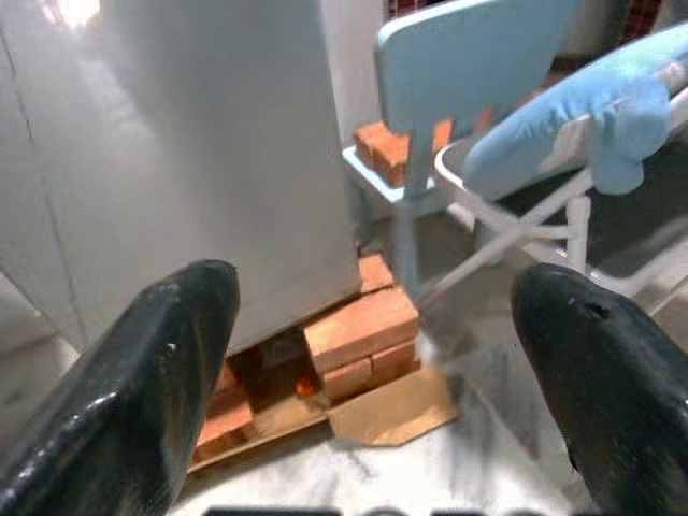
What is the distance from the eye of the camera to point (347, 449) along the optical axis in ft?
2.752

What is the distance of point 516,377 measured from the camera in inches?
35.21

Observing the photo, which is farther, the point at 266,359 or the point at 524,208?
the point at 266,359

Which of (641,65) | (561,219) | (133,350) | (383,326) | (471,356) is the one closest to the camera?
(133,350)

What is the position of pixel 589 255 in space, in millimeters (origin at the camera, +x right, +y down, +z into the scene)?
(310, -6, 556)

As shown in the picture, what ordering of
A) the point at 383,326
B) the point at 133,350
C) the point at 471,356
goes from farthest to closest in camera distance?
the point at 471,356, the point at 383,326, the point at 133,350

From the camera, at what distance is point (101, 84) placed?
1.471ft

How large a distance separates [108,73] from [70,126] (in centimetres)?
7.0

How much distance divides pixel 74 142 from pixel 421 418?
2.364ft

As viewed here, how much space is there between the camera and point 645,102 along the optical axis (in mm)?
389

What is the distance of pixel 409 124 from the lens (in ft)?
2.401

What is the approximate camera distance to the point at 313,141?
58.8 centimetres

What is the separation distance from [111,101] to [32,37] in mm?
81

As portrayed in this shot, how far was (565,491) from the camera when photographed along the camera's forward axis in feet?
2.450

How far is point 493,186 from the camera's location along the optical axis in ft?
1.870

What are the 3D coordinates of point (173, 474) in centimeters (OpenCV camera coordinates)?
(-2.9, 3.5, 7.2)

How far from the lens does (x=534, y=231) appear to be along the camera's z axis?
572mm

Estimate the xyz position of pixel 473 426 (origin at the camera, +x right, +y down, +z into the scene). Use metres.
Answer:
(0.244, 0.321, 0.841)

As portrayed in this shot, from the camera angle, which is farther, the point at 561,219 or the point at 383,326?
the point at 383,326

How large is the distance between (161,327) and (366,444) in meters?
0.847

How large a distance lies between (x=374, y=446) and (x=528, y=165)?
598mm

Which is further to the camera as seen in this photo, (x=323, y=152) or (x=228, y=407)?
(x=228, y=407)

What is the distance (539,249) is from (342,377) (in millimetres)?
429
